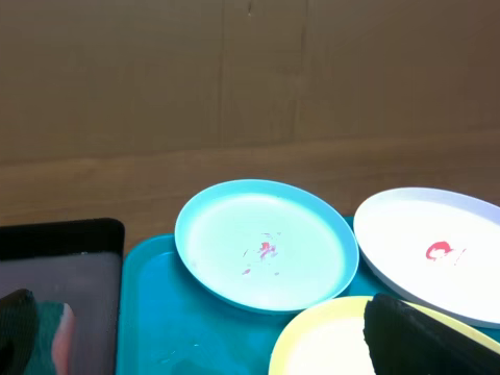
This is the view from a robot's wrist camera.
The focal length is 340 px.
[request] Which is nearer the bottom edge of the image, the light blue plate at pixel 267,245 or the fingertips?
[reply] The fingertips
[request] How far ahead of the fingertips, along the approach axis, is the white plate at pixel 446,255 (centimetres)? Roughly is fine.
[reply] 21 cm
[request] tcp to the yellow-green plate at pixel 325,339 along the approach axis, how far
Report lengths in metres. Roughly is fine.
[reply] 0.12 m
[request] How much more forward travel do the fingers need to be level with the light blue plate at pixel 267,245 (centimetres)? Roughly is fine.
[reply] 23 cm
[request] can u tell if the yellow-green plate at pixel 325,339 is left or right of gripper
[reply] Right
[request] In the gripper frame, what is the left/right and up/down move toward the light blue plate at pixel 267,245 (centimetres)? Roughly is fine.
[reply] 7 cm to the right and 14 cm down
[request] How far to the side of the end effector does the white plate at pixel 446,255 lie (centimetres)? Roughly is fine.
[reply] 25 cm to the right
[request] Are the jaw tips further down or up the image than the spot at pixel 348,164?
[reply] Down
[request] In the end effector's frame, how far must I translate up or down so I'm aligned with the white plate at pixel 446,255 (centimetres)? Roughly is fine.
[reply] 14 cm down
